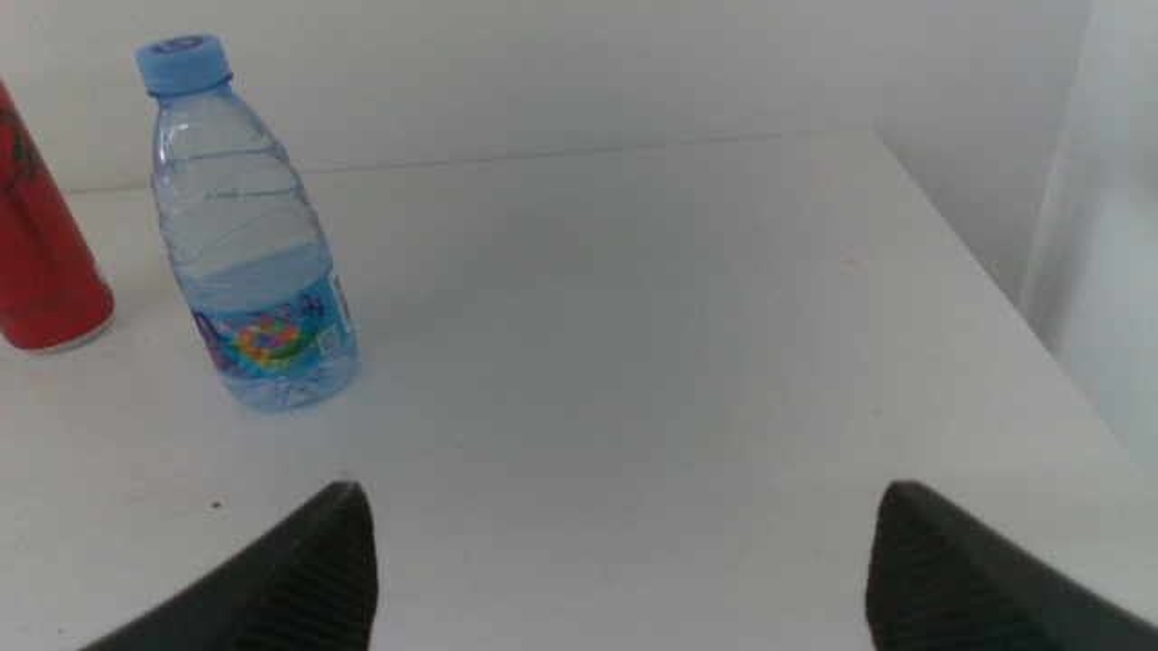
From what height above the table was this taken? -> 23.8 cm
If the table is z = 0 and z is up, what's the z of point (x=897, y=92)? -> 2.7 cm
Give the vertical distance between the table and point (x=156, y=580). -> 0.0 cm
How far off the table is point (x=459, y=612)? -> 0.0 cm
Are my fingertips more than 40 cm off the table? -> no
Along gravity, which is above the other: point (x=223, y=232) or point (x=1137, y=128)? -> point (x=223, y=232)
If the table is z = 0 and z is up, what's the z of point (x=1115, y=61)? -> 5.3 cm
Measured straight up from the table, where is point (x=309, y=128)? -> 3.5 cm
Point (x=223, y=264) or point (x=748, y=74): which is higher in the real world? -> point (x=223, y=264)
